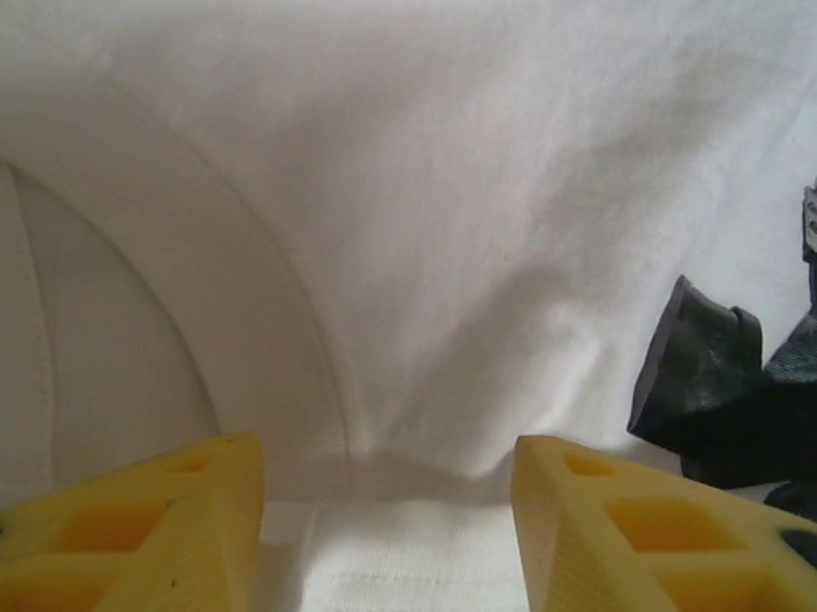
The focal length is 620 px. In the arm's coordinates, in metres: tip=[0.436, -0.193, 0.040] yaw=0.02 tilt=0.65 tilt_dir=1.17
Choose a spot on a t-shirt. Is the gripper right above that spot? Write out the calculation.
T-shirt: pixel (476, 172)
Spot straight below the gripper: (339, 430)
Error right in the picture ≈ 0.029 m
Error up in the picture ≈ 0.053 m
Picture right, in the arm's axes = (cos(yaw), sin(yaw)) = (cos(0.02), sin(0.02)) = (1.000, 0.020)
Picture up, in the arm's axes = (-sin(yaw), cos(yaw)) = (-0.020, 1.000)
Move = error right × picture right + error up × picture up = 0.029 × (1.000, 0.020) + 0.053 × (-0.020, 1.000) = (0.028, 0.054) m
New position = tip + move = (0.436, -0.193) + (0.028, 0.054) = (0.464, -0.139) m
Distance to move = √(0.028² + 0.054²) = 0.061 m
Lined up (within 0.02 m)? 0.061 ≥ 0.02, so no
